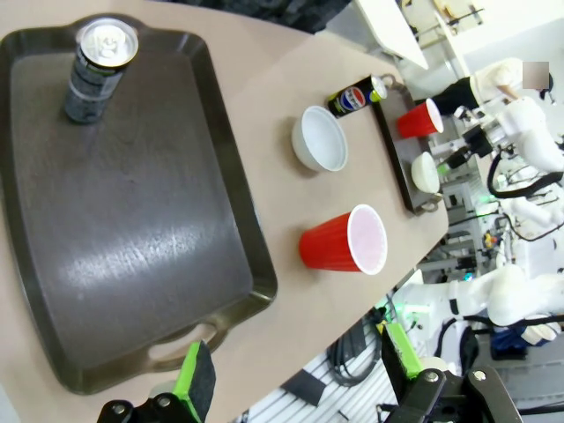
farther object (pixel [475, 135] | pixel [515, 51]): pixel [515, 51]
farther object (pixel [389, 148] | pixel [478, 261]): pixel [478, 261]
farther object (pixel [407, 285] | pixel [345, 204]): pixel [407, 285]
pixel [9, 198] camera depth: 0.227 m
pixel [478, 261] ↔ pixel [515, 51] distance: 1.988 m
